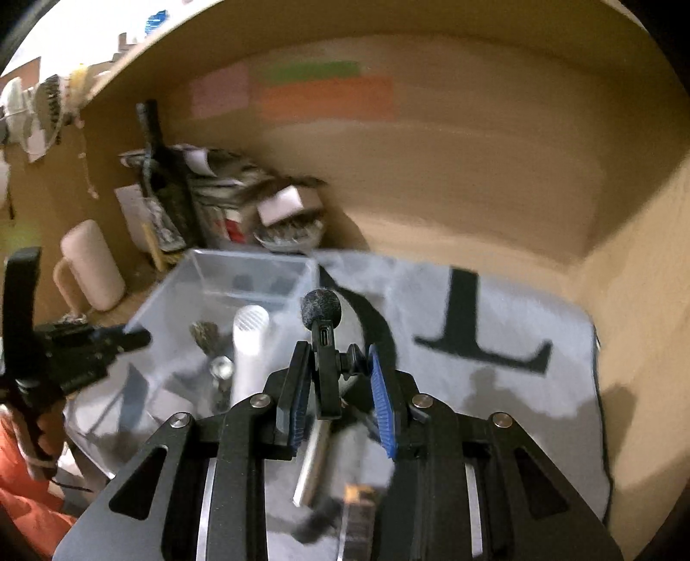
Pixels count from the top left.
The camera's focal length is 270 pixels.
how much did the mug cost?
can't tell from the photo

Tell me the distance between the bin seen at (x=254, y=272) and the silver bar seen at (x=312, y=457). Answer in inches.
8.1 inches

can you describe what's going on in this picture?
a black gripper is holding a small dark object with a rounded top over a work surface covered by a grey cloth with dark lettering. there's a clear plastic bin with a few things in it, plus a mug, a dark bottle and a pile of odds and ends near the back. wooden panels surround the area, and part of another gripper shows at the left.

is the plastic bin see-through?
yes, it's clear

